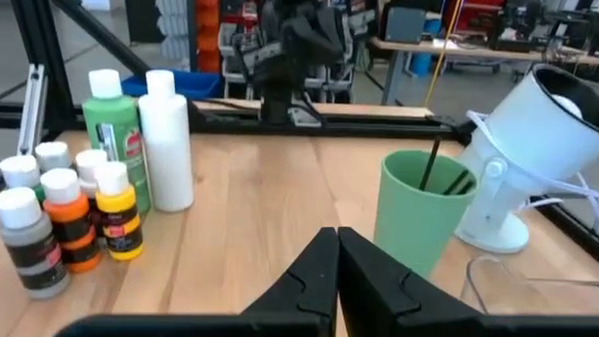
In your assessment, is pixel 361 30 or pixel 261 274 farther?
pixel 361 30

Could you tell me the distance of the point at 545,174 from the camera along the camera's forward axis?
36.0 cm

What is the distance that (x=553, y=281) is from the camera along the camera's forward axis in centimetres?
39.0

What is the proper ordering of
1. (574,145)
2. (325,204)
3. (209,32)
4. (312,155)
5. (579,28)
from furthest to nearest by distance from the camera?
1. (579,28)
2. (209,32)
3. (312,155)
4. (325,204)
5. (574,145)

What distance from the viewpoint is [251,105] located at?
2.519ft

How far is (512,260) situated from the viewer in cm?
41.6

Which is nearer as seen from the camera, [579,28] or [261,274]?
[261,274]

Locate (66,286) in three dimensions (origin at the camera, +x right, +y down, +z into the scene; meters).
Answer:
(-0.213, 0.108, 0.323)

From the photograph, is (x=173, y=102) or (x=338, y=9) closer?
(x=173, y=102)

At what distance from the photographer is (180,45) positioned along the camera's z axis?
2352 millimetres

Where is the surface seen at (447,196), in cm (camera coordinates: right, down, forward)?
(12.1, 2.3, 29.2)

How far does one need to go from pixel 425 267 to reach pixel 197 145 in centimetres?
40.3

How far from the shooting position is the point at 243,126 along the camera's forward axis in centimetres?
64.0

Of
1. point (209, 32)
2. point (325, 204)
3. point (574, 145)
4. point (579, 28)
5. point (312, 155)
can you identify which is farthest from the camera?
point (579, 28)

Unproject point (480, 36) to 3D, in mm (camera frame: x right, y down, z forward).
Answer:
(1238, -899, 2472)

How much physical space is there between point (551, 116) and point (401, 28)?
1911 millimetres

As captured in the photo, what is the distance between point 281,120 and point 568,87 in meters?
0.417

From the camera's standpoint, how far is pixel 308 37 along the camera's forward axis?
39.4 centimetres

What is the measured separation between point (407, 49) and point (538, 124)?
1860 mm

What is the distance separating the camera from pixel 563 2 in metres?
4.136

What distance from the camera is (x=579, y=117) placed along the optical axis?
1.121 feet

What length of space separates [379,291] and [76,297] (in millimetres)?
342

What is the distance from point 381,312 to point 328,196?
43.4 centimetres
